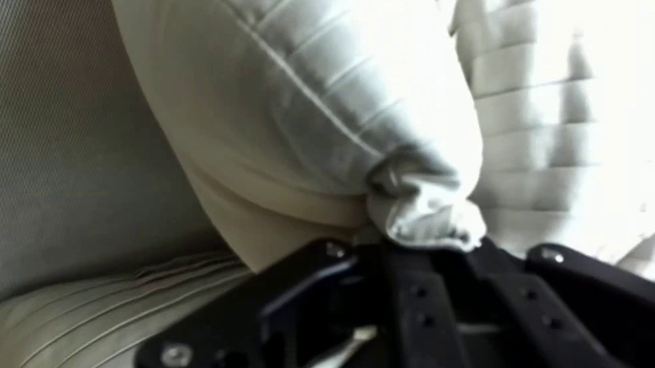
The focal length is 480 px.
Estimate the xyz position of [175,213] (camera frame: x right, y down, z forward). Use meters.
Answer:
(-0.098, 0.019, 0.311)

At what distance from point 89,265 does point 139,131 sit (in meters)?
0.09

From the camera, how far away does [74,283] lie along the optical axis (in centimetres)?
28.6

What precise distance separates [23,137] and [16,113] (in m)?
0.01

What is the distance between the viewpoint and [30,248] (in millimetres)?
268

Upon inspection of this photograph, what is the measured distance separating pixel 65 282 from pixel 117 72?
130 millimetres

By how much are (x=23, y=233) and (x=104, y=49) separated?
0.11m

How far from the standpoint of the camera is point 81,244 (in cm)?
28.4

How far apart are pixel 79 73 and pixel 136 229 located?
10.1cm

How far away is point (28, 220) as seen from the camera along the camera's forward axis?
0.26 m

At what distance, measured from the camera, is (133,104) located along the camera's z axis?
0.27m

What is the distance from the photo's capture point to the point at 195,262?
323 millimetres

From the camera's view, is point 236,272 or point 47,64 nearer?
point 47,64

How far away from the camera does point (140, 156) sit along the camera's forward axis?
0.28 m

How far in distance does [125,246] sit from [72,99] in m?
0.10

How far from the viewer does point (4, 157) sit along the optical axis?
24.4cm

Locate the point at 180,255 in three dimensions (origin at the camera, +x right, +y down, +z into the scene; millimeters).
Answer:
(-99, 48, 323)

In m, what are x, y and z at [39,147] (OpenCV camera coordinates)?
(-0.153, -0.020, 0.252)

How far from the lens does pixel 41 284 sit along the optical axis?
27.9 centimetres
